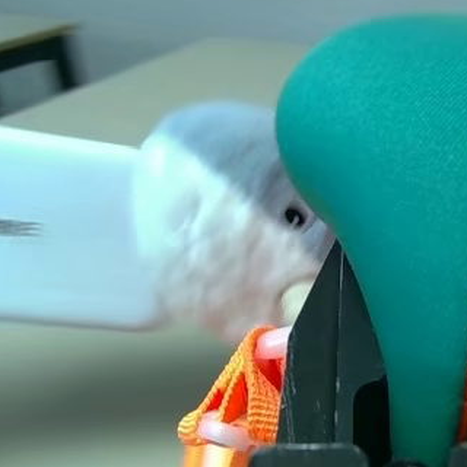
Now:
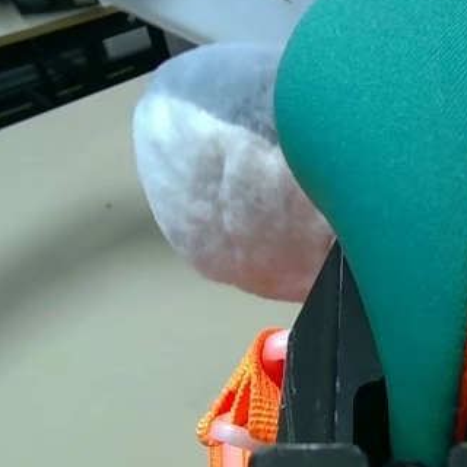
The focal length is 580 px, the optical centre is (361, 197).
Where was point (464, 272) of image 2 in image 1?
moved
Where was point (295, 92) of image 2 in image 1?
moved
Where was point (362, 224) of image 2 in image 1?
moved
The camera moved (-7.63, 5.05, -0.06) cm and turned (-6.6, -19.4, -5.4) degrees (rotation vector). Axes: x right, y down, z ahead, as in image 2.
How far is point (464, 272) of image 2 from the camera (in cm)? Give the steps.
Match in image 1: it moved, so can't triangulate
Depth by eye ≈ 7.0 cm
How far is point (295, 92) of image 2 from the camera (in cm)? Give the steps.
Match in image 1: it moved, so can't triangulate
Depth by eye ≈ 8.1 cm
